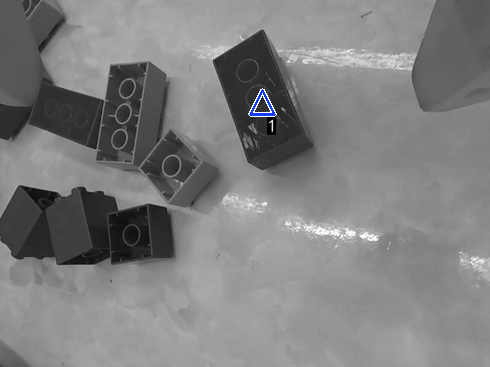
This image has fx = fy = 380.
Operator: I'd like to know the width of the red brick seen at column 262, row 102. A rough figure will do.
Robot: 0.03 m
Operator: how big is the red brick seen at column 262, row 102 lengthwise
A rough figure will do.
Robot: 0.07 m
